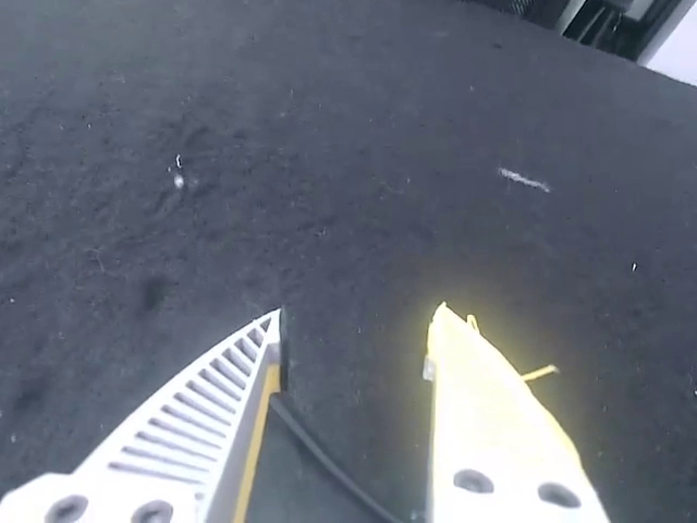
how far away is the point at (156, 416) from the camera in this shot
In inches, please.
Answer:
3.5
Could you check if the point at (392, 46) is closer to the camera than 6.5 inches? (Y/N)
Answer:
N
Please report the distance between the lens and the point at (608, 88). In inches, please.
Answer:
14.4
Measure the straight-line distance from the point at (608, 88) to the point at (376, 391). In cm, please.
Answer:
30.1
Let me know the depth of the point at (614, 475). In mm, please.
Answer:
202
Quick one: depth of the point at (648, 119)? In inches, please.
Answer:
13.8
